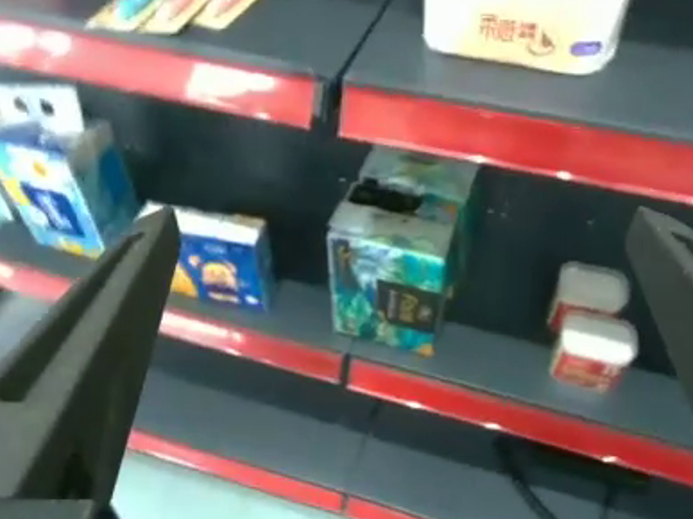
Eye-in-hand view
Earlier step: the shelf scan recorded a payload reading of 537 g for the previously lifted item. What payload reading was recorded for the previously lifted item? 537 g
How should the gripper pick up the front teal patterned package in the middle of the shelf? Grip the sides gently, without crushing it.
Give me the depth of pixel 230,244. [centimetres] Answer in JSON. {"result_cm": 69.2}
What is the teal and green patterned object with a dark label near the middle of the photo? It is a box with a dark opening in its top.
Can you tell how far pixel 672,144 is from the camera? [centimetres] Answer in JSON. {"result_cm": 41.2}
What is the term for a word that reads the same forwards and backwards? A palindrome
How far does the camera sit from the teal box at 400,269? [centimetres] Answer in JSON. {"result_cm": 64.1}
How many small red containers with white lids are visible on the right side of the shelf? There are two small red containers with white lids.
